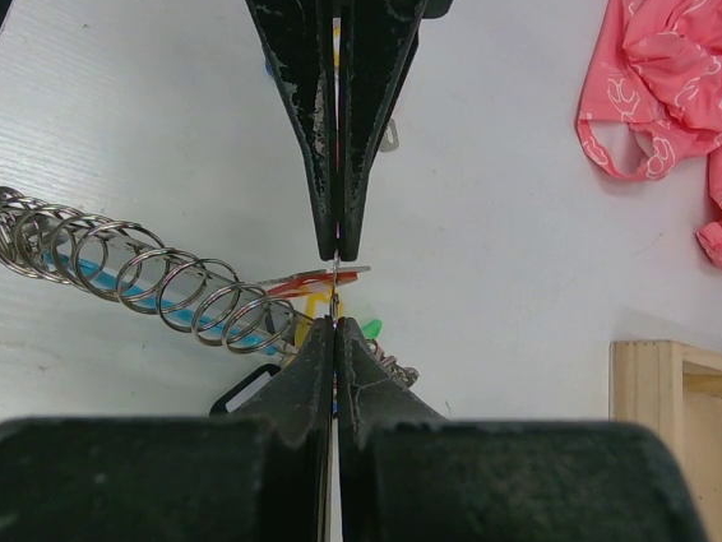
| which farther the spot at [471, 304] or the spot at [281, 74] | The spot at [471, 304] |
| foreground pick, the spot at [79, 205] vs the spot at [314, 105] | The spot at [314, 105] |
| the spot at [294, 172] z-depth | 30.6 cm |
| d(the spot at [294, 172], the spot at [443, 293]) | 13.3 cm |
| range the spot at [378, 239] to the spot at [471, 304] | 8.8 cm |
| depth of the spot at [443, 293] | 35.2 cm |
